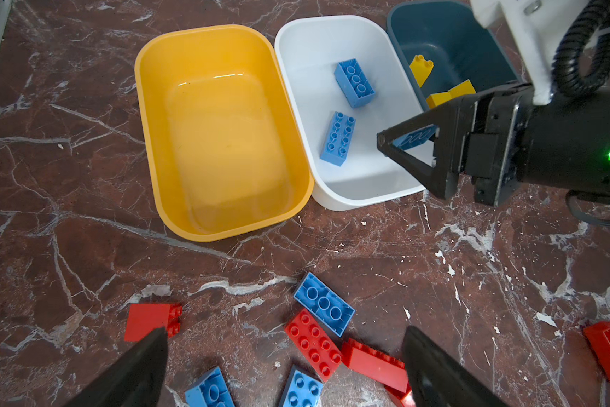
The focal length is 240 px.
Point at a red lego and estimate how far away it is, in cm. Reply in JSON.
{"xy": [305, 333], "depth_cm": 25.7}
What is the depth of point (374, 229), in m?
0.32
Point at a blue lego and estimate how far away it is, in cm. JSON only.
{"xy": [355, 85], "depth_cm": 35.1}
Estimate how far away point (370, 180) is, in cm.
33.2
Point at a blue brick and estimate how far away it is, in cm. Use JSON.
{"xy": [324, 303], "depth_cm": 26.9}
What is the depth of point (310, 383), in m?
0.24
